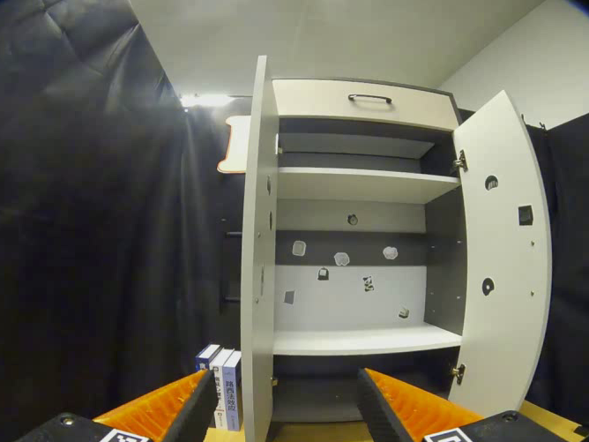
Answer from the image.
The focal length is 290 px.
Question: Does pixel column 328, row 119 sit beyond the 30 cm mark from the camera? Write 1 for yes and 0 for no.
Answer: 1

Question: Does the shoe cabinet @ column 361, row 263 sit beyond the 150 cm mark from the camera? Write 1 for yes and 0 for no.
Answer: 0

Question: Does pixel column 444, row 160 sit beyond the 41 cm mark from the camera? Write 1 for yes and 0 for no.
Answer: 1

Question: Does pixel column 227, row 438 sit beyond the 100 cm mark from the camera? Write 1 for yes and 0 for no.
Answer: 0

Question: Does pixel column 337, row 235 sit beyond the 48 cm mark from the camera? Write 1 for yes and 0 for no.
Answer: 1

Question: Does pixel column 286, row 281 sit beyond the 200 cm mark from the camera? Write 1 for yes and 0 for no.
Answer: 0

